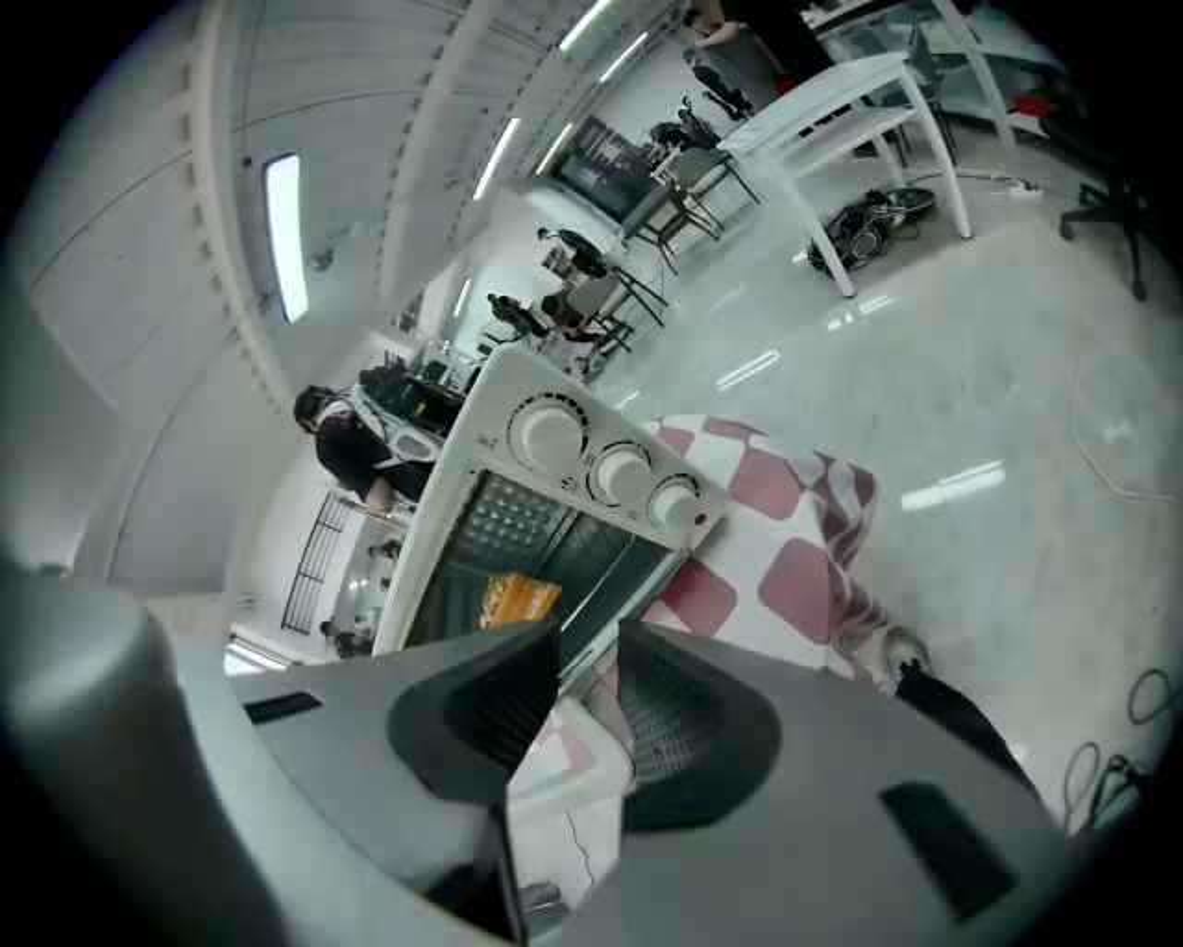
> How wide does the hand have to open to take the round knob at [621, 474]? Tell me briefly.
Roughly 4.0 centimeters.
